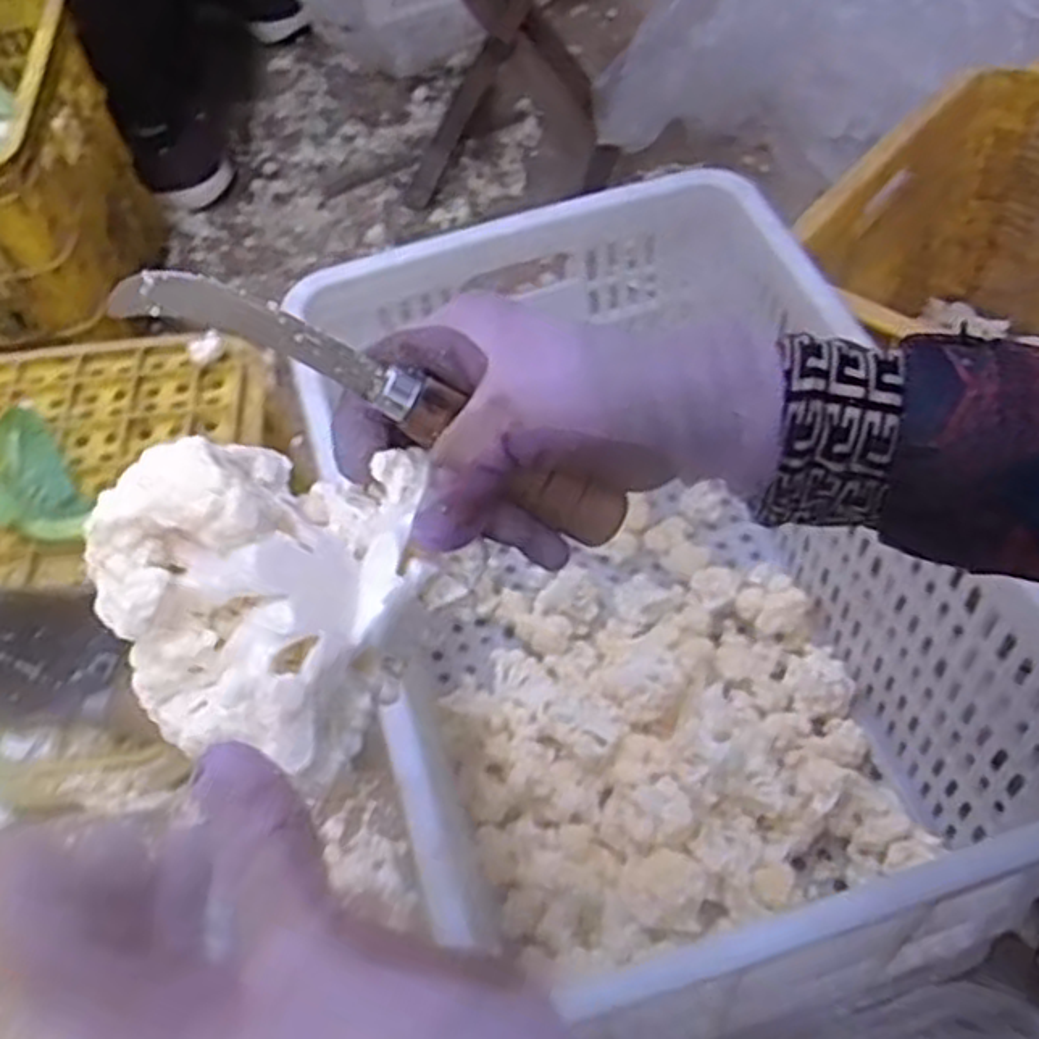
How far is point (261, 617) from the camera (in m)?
0.29
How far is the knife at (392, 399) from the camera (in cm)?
34.2
